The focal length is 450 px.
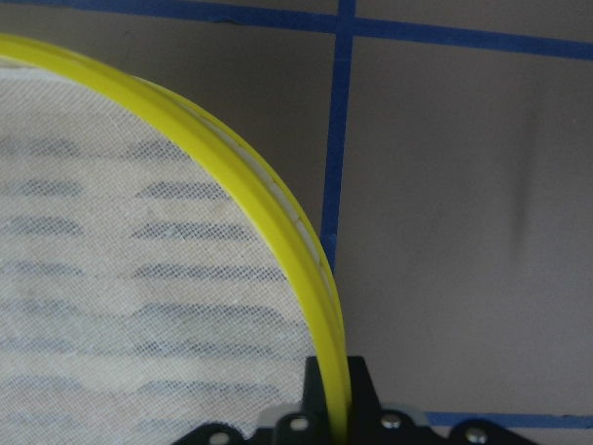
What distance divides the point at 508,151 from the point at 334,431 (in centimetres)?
20.6

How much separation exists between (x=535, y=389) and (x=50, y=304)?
289 millimetres

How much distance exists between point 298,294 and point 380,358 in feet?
0.618

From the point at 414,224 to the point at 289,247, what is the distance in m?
0.172

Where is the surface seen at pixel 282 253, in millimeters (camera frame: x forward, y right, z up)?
(113, -3, -8)

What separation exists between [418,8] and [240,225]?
17.9 cm

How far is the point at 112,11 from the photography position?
0.241 meters

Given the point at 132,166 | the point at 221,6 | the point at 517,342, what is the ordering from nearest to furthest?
the point at 132,166, the point at 221,6, the point at 517,342

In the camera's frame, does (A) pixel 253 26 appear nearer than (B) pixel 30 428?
No

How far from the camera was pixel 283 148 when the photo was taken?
0.846ft

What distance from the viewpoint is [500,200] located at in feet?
0.887

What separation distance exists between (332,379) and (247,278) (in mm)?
47

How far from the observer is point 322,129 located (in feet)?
0.844

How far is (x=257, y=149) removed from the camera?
257 mm

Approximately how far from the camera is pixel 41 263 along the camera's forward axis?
0.525 ft

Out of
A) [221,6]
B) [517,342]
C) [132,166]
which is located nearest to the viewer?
[132,166]

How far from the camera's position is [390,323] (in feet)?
0.918

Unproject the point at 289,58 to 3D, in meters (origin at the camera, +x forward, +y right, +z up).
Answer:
(0.250, -0.004, 0.091)

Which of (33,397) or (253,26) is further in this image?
(253,26)

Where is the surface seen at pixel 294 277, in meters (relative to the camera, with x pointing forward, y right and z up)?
(0.114, 0.000, -0.014)

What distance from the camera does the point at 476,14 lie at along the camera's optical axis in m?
0.251

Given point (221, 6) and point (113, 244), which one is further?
point (221, 6)

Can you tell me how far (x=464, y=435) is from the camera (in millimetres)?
104
